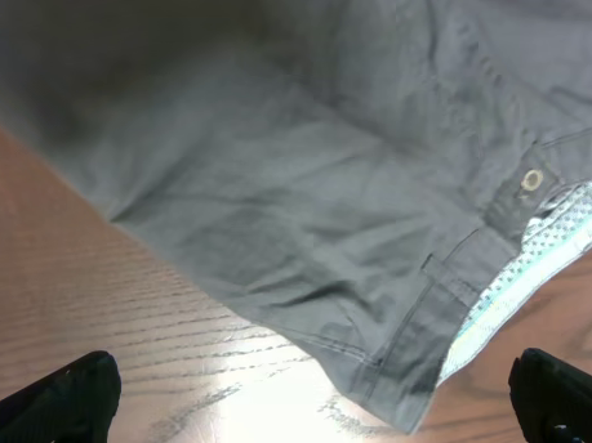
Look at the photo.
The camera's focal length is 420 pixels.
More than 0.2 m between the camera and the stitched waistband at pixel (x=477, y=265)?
Yes.
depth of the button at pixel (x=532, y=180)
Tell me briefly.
The z-distance from the camera to the button at pixel (x=532, y=180) is 0.26 m.
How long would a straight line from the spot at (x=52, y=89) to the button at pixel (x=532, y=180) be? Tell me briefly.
As the crow flies, the spot at (x=52, y=89) to the button at pixel (x=532, y=180) is 0.28 m.
